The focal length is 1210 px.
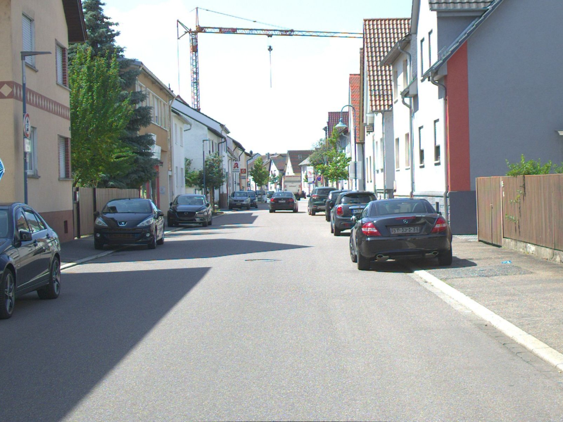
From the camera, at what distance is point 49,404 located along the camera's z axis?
8825mm

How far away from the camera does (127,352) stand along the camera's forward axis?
38.1 feet

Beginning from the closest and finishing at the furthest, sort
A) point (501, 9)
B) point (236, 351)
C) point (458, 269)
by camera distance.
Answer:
point (236, 351)
point (458, 269)
point (501, 9)

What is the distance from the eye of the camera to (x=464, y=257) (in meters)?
24.6

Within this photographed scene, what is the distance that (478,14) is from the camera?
1448 inches

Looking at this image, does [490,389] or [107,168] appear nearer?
[490,389]

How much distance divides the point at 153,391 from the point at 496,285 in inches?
382

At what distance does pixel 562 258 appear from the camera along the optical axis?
73.2ft

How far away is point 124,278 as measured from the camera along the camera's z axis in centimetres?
2156

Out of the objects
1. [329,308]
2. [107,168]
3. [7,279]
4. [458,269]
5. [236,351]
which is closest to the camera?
[236,351]

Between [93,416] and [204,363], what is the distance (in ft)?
8.09

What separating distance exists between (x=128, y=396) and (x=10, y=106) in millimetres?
20887

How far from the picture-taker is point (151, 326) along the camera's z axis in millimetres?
13698

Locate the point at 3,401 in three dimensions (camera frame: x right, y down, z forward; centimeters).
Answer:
(-209, 143, 911)

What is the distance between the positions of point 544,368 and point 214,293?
26.9 feet

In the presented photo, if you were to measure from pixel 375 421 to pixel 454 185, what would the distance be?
28913mm

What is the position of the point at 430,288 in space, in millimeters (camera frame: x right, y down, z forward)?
(2258, 1172, 18246)

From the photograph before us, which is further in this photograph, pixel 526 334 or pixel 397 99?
pixel 397 99

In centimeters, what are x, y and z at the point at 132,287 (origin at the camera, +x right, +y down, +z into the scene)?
(-244, 125, 1982)

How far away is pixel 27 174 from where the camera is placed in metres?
29.0

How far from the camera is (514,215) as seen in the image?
89.1ft

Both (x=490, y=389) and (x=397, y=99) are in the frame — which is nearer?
(x=490, y=389)

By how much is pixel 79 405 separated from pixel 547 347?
4.73 metres
